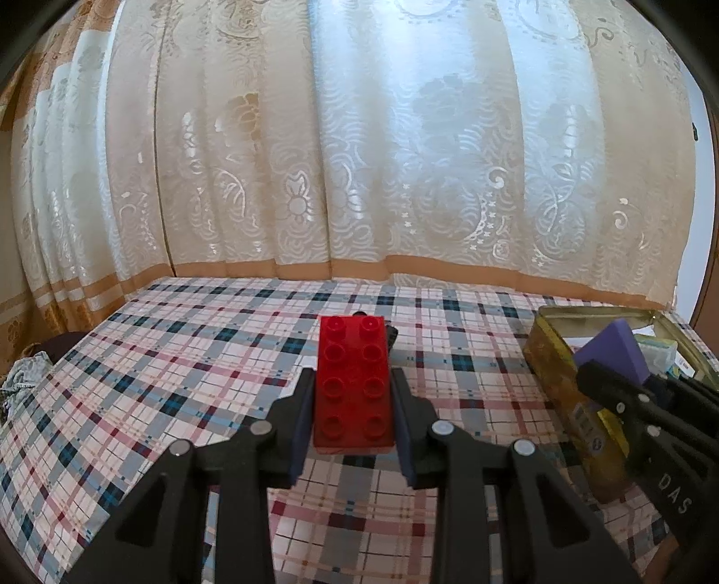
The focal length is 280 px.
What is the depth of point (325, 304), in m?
0.349
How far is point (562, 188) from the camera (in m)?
0.269
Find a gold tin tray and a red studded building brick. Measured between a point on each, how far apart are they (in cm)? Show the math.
Gold tin tray: pixel (540, 347), depth ≈ 21.8 cm
Red studded building brick: pixel (353, 400), depth ≈ 10.2 cm
Gap in the image plane ≈ 18.1 cm
Depth gap = 21.8 - 10.2 = 11.6 cm
Straight-line distance = sqrt(gap in the image plane^2 + depth gap^2) = sqrt(18.1^2 + 11.6^2) = 21.5 cm
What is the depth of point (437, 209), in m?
0.347
